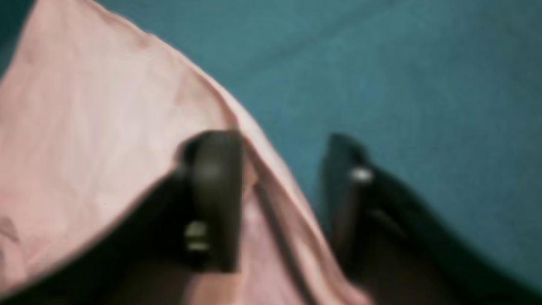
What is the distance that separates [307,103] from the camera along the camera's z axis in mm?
134

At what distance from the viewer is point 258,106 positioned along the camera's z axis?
0.475 ft

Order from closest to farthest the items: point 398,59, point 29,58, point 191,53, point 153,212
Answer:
1. point 153,212
2. point 398,59
3. point 191,53
4. point 29,58

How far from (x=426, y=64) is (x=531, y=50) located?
29 mm

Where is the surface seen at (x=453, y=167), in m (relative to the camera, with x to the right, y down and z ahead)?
(0.056, 0.005, 0.101)

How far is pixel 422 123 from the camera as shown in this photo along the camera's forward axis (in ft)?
0.358

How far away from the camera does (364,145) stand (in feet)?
0.385

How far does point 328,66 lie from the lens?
0.133 meters

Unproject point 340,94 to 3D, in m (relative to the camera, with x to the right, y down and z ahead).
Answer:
(0.026, -0.022, 0.128)

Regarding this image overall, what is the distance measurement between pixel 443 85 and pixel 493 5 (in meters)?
0.030

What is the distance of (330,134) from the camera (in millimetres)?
125

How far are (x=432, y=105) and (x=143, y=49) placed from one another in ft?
0.514

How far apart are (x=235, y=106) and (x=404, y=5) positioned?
7.7cm

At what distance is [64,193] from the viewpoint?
19.4 cm

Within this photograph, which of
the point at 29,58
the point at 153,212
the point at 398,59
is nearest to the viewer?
the point at 153,212

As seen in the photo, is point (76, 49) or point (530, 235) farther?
point (76, 49)

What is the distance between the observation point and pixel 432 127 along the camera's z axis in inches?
4.22

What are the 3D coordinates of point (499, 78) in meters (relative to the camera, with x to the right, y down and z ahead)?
(0.070, -0.023, 0.101)

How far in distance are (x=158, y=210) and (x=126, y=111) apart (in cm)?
12.7

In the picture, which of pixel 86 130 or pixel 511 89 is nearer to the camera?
pixel 511 89

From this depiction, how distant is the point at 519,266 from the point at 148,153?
0.516 ft

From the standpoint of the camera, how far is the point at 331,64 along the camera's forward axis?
133mm

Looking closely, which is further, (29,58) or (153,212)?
(29,58)
